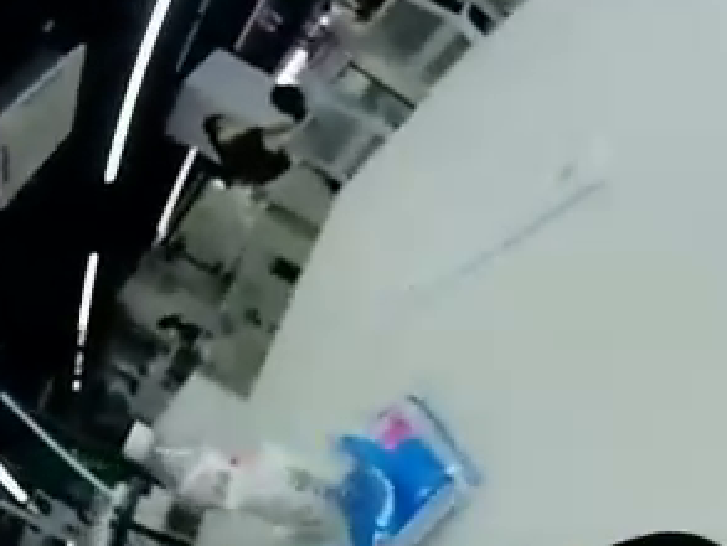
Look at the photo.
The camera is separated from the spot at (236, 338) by 193.5 inches.
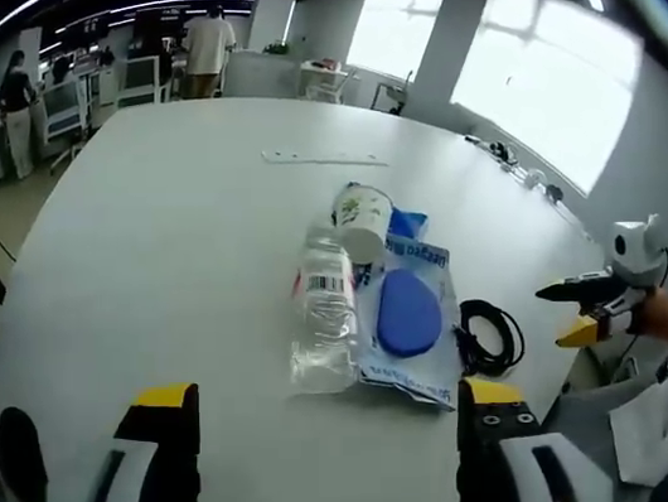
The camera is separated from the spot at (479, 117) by 86.7 inches.
